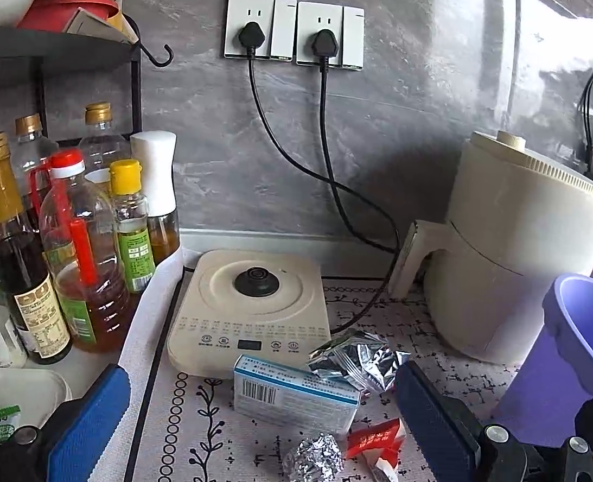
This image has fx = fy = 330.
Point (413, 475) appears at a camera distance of 23.1 centimeters.
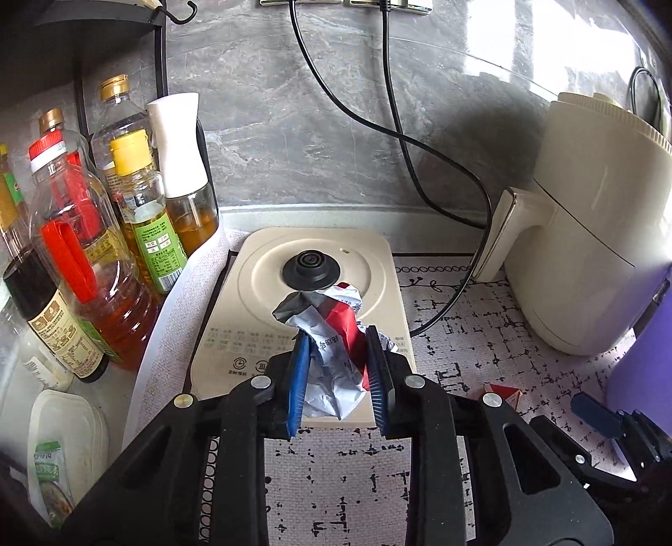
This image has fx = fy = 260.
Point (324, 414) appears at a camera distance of 11.8 centimeters.
